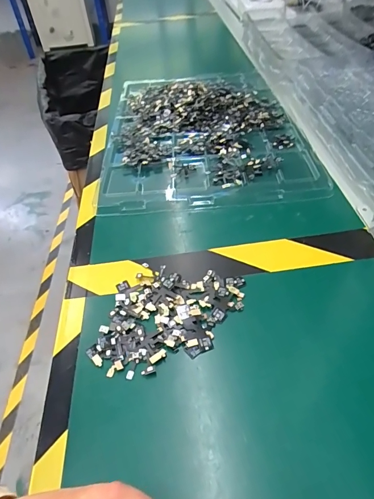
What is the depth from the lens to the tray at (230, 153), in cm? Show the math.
Edges: (102, 193), (329, 177)
Real size across the view ≈ 33.4 cm
Size in the image = √((329 - 102)² + (193 - 177)²) = 228 px
Focal length ≈ 350 px
Distance from the camera = focal length · real size / size in the image = 350 · 33.4 / 228 = 51.3 cm
